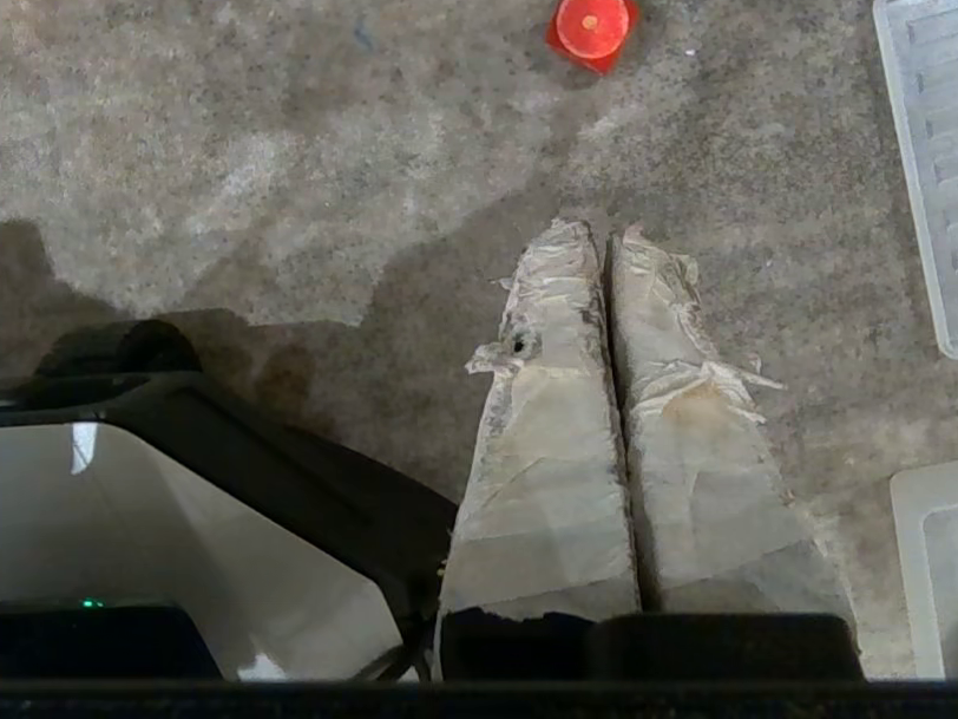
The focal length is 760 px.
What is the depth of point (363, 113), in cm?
55.5
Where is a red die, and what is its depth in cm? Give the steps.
Pixel: (591, 24)
Opposite edges: (557, 6), (626, 40)
Size in pixels = sqrt((626 - 557)^2 + (40 - 6)^2) = 77 px
True size: about 4.9 cm
Distance from the camera = focal length * true size / size in pixels = 760 * 4.9 / 77 = 48.4 cm
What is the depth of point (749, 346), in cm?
57.0
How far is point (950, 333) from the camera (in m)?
0.557
